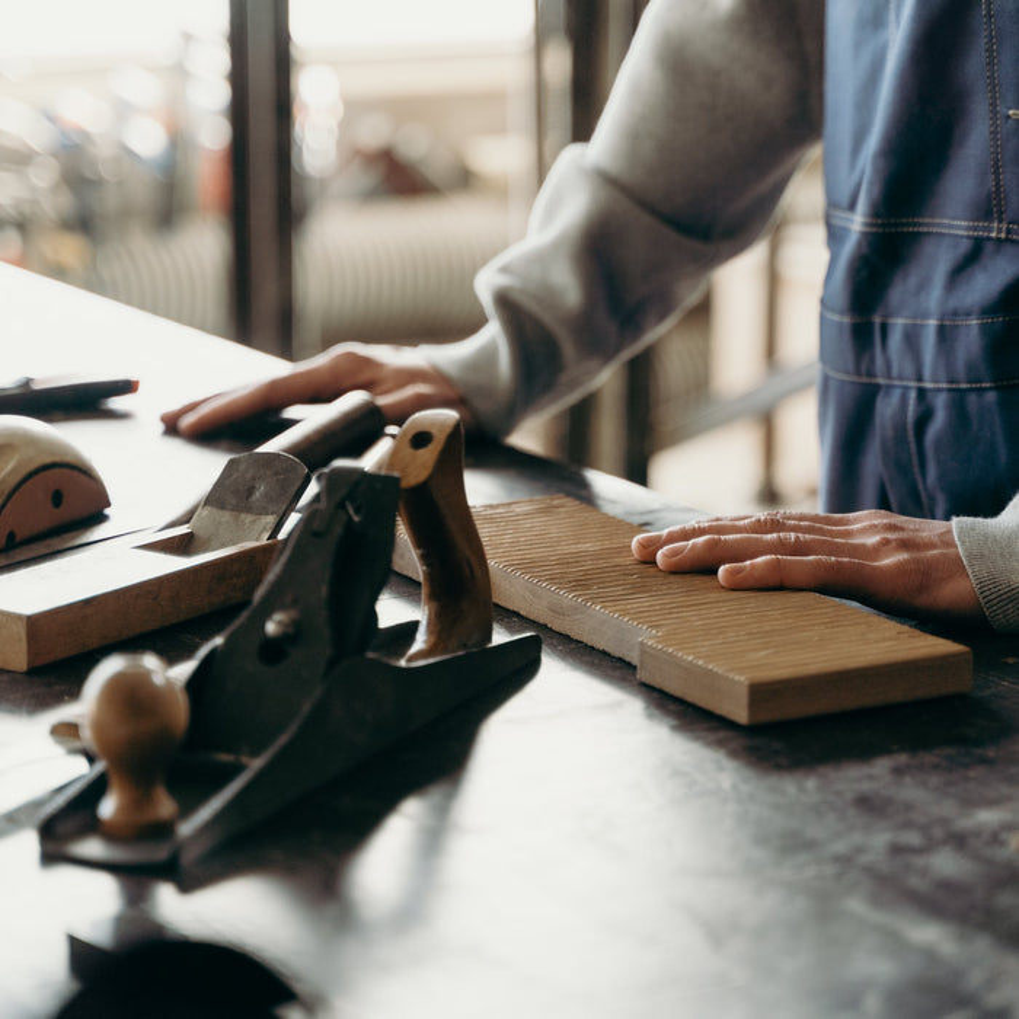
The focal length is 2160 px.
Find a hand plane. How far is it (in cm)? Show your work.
Position in the image: (306, 668)
Endpoints: (79, 861), (468, 511)
Size in pixels = √((468 − 79)² + (861 − 511)²) = 523 px
Physical size ≈ 19.4 cm
Depth = focal length × physical size / size in pixels = 2160 × 19.4 / 523 = 80.1 cm
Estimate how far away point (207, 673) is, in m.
0.798
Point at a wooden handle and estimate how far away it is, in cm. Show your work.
Position in the image: (441, 536)
Endpoints: (424, 411), (459, 649)
Size in pixels = √((459 − 424)² + (649 − 411)²) = 241 px
Physical size ≈ 9.9 cm
Depth = focal length × physical size / size in pixels = 2160 × 9.9 / 241 = 88.7 cm
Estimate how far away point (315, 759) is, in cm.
77.9
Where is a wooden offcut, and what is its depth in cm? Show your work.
Position in the image: (705, 623)
Endpoints: (399, 540), (967, 689)
Size in pixels = √((967 − 399)² + (689 − 540)²) = 587 px
Physical size ≈ 24.6 cm
Depth = focal length × physical size / size in pixels = 2160 × 24.6 / 587 = 90.5 cm
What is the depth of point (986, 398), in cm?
118.1
